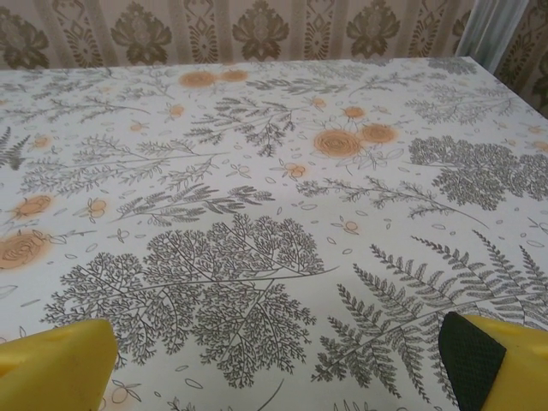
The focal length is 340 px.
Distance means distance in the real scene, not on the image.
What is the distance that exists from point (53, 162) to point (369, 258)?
252 mm

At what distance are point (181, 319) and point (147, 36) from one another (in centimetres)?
35.1

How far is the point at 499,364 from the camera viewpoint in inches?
2.80

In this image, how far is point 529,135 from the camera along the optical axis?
300mm

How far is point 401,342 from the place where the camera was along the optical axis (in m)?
0.17

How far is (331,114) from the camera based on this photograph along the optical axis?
0.32m

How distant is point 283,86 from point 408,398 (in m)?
0.30

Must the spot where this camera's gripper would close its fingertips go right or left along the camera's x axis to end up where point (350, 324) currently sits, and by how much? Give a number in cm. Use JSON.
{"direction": "right", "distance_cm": 3.8}

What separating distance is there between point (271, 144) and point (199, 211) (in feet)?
0.30

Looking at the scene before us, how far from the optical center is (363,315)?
0.588 ft

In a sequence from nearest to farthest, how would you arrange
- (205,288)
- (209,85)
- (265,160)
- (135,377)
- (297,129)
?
(135,377) → (205,288) → (265,160) → (297,129) → (209,85)

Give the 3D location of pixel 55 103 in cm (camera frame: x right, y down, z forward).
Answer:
(-21.9, -10.1, 32.7)

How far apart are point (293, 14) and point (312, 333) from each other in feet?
1.21

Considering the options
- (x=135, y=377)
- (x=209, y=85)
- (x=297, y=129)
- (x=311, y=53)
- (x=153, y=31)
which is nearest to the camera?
(x=135, y=377)

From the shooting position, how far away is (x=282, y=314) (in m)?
0.18

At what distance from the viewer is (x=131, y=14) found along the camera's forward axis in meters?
0.37

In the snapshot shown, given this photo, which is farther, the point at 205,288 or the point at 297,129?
the point at 297,129

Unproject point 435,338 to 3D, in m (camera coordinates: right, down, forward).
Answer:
(0.082, 0.069, 0.171)

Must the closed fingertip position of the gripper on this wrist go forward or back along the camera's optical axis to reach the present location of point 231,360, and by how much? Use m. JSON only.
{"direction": "forward", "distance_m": 0.069}

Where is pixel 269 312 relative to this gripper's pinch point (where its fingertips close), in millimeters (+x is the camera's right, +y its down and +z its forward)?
(-5, 22, 86)

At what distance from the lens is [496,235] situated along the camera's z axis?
8.62 inches

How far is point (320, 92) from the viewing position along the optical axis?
1.147 feet

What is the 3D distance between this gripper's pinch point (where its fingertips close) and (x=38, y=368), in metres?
0.06

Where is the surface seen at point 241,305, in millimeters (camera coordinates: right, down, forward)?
(-19, 55, 182)

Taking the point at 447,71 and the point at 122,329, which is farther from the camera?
the point at 447,71

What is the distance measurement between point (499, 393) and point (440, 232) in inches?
6.38
